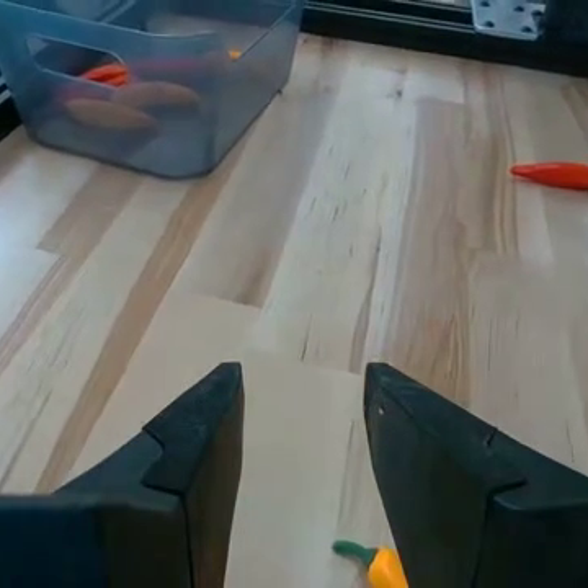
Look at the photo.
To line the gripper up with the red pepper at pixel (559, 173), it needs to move 17 centimeters right.
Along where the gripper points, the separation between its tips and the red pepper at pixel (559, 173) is 22 centimeters.
